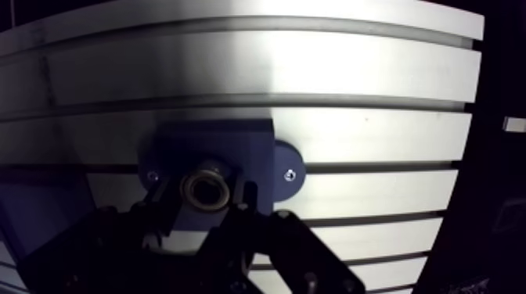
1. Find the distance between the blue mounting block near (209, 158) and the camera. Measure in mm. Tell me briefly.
The blue mounting block near (209, 158) lies at roughly 181 millimeters from the camera.
